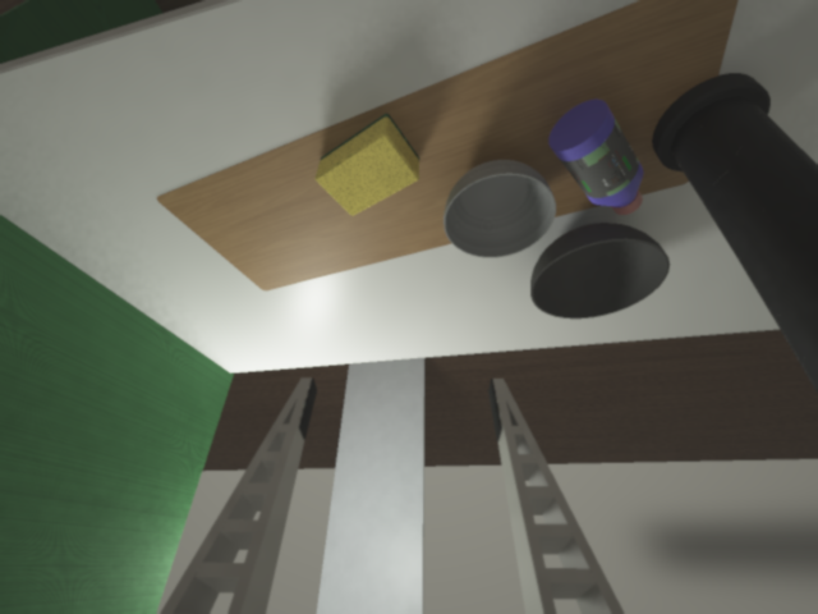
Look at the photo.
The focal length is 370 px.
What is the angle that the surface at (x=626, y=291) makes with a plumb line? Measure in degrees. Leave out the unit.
18
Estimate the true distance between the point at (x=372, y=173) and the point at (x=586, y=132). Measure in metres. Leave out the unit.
0.205
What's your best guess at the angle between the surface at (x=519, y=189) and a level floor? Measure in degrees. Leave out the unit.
1
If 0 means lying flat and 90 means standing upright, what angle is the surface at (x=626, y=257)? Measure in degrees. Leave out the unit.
44
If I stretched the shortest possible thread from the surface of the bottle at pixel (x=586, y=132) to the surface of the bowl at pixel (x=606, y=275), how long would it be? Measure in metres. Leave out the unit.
0.014
